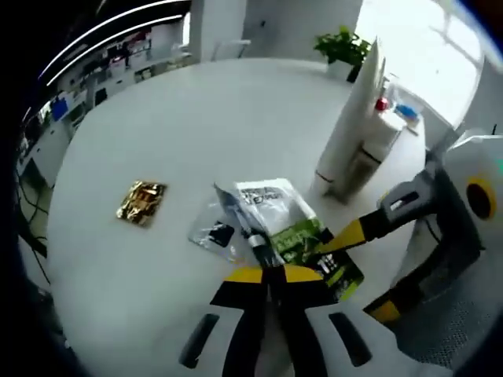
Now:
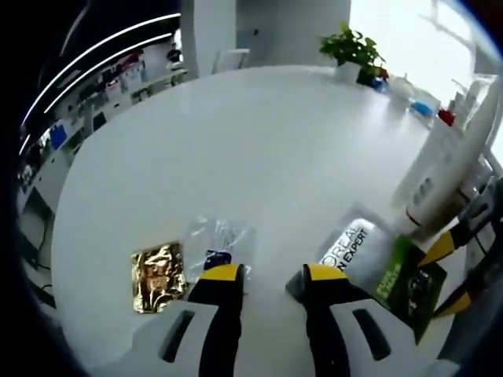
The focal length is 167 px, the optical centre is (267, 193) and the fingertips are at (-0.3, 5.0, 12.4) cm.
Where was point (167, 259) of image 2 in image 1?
[155, 192]
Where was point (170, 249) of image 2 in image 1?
[158, 187]
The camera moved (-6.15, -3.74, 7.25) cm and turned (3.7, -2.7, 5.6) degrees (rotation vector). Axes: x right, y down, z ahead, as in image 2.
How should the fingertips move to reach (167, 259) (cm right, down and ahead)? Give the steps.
Match in image 1: (155, 192)
Lens distortion: too large to triangulate
Depth by eye ≈ 12.3 cm
Right of the camera ≈ -9.1 cm
Down from the camera ≈ 6.1 cm
From the fingertips = (right, down, depth) - fingertips = (-9.1, 6.1, 12.3) - (-0.3, 5.0, 12.4) = (-8.8, 1.1, -0.1) cm
If I closed now, would that point be between the fingertips? no
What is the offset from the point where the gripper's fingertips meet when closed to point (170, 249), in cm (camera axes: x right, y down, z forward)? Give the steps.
Match in image 1: (158, 187)
Lens distortion: too large to triangulate
Depth by eye ≈ 13.0 cm
Right of the camera ≈ -9.1 cm
Down from the camera ≈ 5.2 cm
From the fingertips = (right, down, depth) - fingertips = (-9.1, 5.2, 13.0) - (-0.3, 5.0, 12.4) = (-8.8, 0.2, 0.6) cm
If I closed now, would that point be between the fingertips? no
